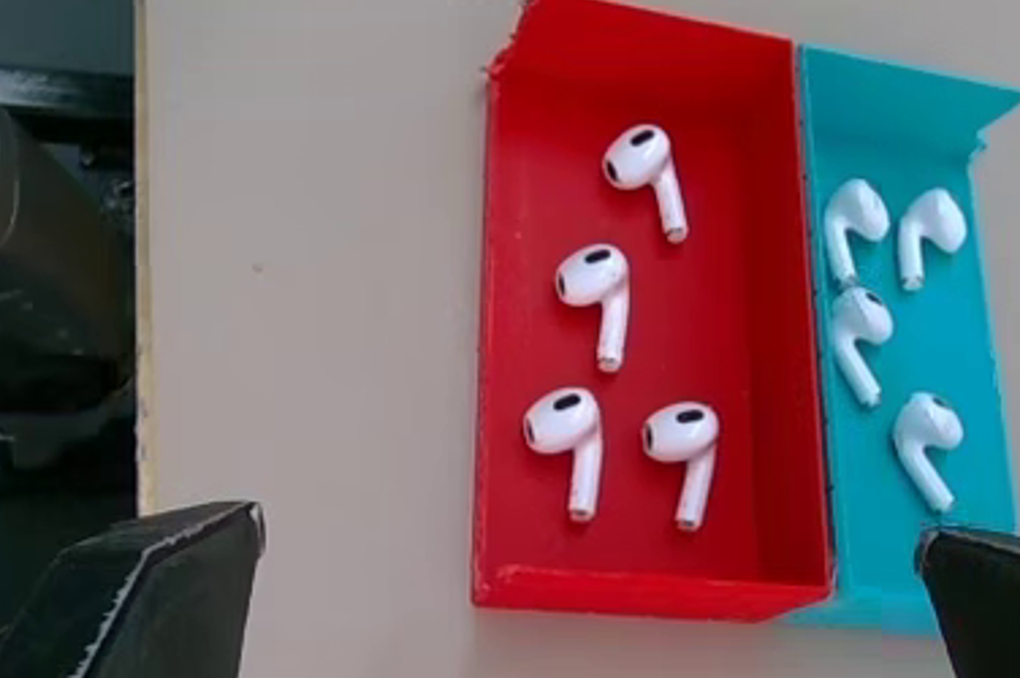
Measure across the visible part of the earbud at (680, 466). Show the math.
Actual size ≈ 3.1 cm
Edge pixels: (680, 402), (680, 530)
Size in pixels = 530 - 402 = 128 px
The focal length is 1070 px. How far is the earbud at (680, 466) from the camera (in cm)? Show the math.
Depth = focal length · actual size / size in pixels = 1070 · 3.1 / 128 = 25.9 cm
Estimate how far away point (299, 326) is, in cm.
25.6
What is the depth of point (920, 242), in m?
0.300
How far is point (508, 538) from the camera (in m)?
0.249
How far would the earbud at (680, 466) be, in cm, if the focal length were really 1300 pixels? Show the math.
Depth = focal length · actual size / size in pixels = 1300 · 3.1 / 128 = 31.5 cm
